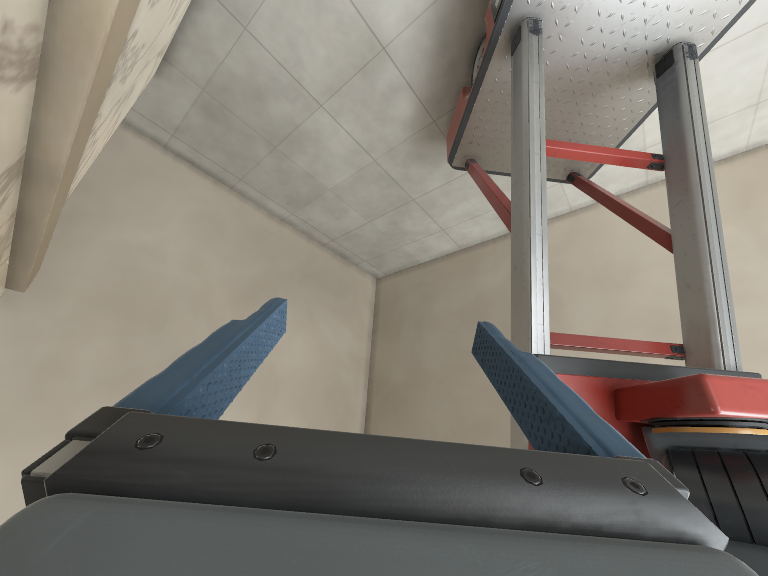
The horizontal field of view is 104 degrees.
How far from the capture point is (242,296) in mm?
1434

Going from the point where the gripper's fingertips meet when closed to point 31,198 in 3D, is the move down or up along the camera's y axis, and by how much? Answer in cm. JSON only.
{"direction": "up", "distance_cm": 14.0}

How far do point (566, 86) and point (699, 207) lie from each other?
46.0cm

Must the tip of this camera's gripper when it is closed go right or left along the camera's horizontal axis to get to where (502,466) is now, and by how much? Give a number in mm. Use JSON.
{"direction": "right", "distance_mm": 28}

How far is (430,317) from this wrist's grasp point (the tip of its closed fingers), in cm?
165.6

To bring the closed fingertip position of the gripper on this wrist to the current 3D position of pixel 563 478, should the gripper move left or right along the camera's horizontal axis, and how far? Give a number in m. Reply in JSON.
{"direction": "right", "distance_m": 0.042}

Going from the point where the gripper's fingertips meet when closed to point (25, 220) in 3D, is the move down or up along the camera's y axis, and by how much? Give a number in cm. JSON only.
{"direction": "up", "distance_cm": 12.2}

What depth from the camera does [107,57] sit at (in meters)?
0.25

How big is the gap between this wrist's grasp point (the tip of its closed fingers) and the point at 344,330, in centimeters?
172.6

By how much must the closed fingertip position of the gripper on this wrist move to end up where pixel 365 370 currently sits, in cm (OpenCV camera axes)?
(-11.8, 50.8, 175.0)

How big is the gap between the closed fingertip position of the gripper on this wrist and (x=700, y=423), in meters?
0.50

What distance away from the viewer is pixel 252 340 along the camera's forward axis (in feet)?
0.47

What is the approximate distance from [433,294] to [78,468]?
1.86 m

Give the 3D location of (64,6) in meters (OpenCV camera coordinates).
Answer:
(-0.215, -0.189, 0.203)

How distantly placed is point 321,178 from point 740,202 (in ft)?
5.47

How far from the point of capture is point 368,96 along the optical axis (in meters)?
1.08

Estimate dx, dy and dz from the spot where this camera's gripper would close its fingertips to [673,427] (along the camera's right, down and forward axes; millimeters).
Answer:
(412, 172, 222)

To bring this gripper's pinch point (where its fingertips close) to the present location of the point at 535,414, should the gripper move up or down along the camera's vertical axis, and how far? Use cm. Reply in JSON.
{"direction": "down", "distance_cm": 2.7}

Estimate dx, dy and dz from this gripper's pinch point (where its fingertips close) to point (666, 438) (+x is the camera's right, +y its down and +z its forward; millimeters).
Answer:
(432, 203, 254)

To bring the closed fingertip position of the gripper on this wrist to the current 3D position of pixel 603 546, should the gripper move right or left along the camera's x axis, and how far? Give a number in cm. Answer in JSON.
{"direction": "right", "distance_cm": 4.0}
